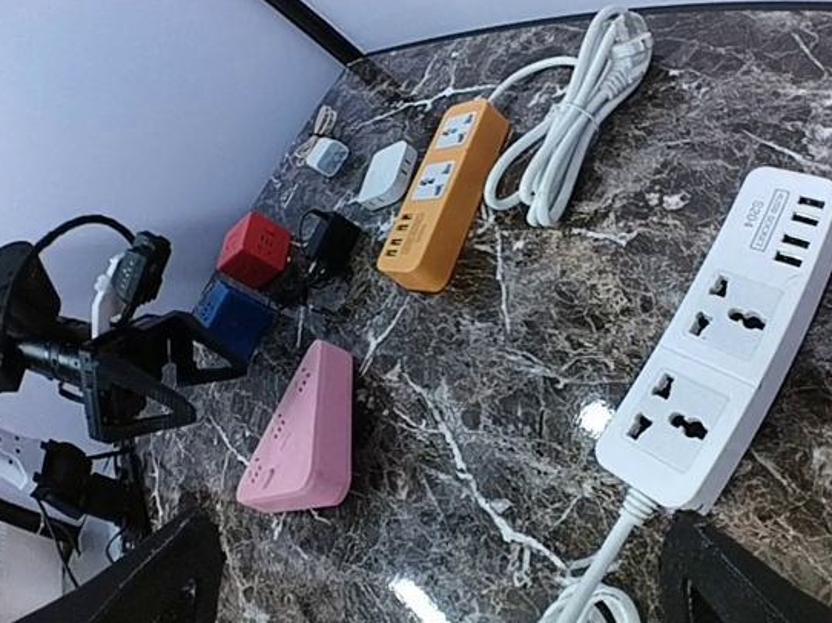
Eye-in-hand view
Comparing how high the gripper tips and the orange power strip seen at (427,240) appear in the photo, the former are lower.
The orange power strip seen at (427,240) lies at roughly 36.5 cm from the camera.
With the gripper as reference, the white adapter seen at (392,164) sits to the left.
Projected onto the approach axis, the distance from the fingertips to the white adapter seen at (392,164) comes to 42.2 cm.
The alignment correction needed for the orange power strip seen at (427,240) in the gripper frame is 1.1 cm to the left and 4.5 cm down.
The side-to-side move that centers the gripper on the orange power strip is 1.1 cm to the left.
